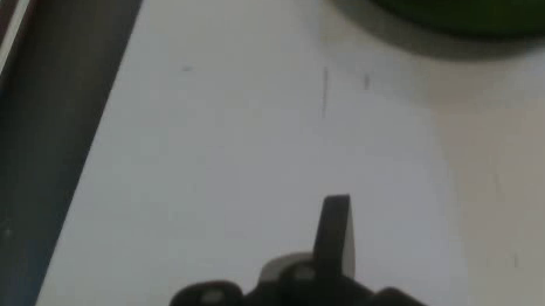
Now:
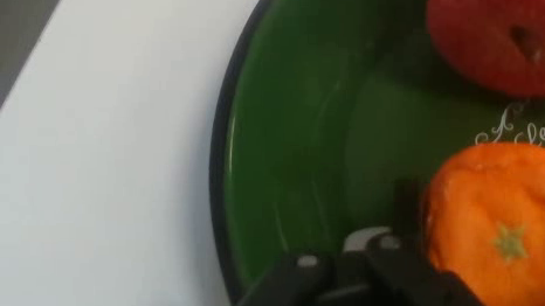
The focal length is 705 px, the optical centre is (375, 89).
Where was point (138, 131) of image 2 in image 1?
out of view
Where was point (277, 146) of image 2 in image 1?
out of view
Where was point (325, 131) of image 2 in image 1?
out of view
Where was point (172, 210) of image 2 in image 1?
out of view
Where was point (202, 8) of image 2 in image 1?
out of view
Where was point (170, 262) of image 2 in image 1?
out of view
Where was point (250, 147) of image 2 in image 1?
out of view
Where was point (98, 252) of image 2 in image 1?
out of view
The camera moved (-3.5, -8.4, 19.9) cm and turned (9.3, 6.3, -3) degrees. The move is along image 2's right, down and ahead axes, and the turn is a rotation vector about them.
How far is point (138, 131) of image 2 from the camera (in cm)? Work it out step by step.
Match in image 1: out of view, so can't triangulate
Depth by eye ≈ 24.1 cm
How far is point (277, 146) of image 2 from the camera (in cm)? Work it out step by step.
Match in image 1: out of view, so can't triangulate
Depth by eye ≈ 22.4 cm
